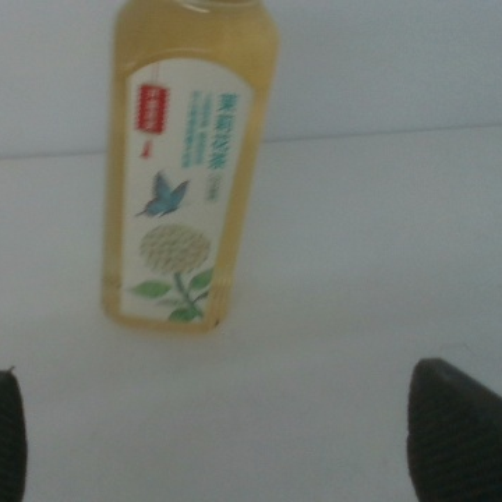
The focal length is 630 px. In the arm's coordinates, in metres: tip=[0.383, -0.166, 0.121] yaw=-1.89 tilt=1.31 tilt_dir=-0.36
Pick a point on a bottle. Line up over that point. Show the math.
Bottle: at (197, 46)
Spot straight below the gripper: below the picture
Gap right in the picture: about -0.004 m
Gap up in the picture: about 0.131 m
Picture right, in the arm's axes = (cos(yaw), sin(yaw)) = (cos(-1.89), sin(-1.89)) = (-0.314, -0.949)
Picture up, in the arm's axes = (-sin(yaw), cos(yaw)) = (0.949, -0.314)
Move = gap right * picture right + gap up * picture up = -0.004 * (-0.314, -0.949) + 0.131 * (0.949, -0.314) = (0.126, -0.037) m
New position = tip + move = (0.383, -0.166) + (0.126, -0.037) = (0.509, -0.203) m
Distance to move = sqrt(0.126^2 + (-0.037)^2) = 0.131 m
Lined up already (within 0.02 m)? 0.131 >= 0.02, so no
